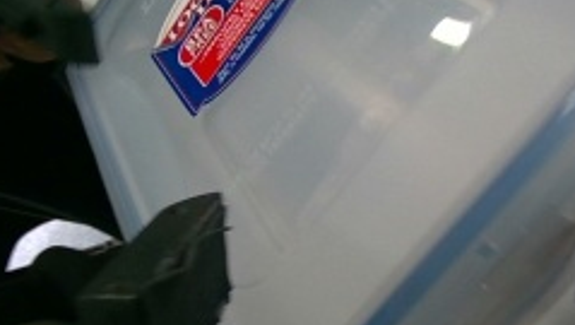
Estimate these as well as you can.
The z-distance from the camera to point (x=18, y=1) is 8.8 in.
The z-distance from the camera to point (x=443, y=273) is 3.4 in.
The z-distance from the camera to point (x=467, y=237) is 3.4 in.
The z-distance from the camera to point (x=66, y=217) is 18.8 in.
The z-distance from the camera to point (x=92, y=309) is 2.8 in.
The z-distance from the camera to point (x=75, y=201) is 18.7 in.
